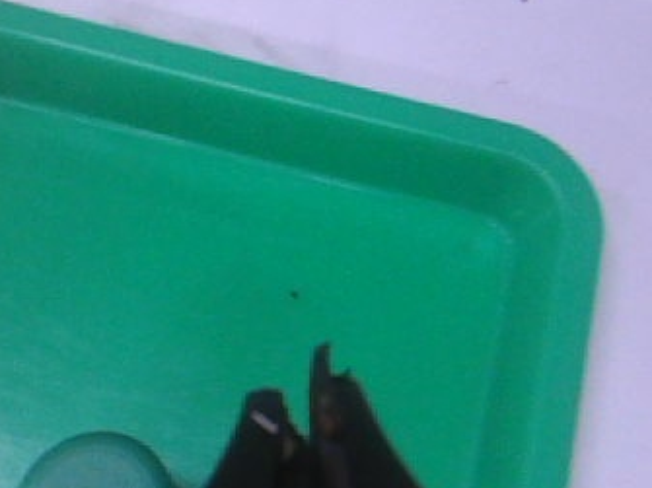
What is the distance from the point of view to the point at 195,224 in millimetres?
337

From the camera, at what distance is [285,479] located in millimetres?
91

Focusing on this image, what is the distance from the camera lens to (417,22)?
0.381 meters

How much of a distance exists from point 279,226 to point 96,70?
0.084 m

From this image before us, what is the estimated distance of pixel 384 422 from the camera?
0.317 m

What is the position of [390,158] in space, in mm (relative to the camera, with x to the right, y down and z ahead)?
(22, -30, 335)

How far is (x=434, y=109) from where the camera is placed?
0.328m

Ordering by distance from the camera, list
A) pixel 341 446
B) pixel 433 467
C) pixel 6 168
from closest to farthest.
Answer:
pixel 341 446 < pixel 433 467 < pixel 6 168

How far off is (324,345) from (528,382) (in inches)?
2.62

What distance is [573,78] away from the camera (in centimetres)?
37.6

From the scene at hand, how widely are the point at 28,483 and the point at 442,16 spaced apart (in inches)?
9.61

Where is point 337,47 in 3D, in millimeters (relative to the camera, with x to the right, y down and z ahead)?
(5, -77, 374)

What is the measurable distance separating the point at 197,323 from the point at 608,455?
141mm

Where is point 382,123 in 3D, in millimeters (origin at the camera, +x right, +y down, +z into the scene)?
(19, -41, 325)

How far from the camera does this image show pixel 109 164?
34.3 cm

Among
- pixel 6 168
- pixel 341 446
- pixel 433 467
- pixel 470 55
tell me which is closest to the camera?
pixel 341 446

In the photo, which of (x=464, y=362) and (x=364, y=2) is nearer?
(x=464, y=362)

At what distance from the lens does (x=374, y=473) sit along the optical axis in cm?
9.1

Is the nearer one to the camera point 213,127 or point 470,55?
point 213,127

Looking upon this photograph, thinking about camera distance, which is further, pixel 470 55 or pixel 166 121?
pixel 470 55

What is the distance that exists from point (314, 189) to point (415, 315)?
0.191 ft

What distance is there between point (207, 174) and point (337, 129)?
52mm

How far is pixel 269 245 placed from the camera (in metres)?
0.336
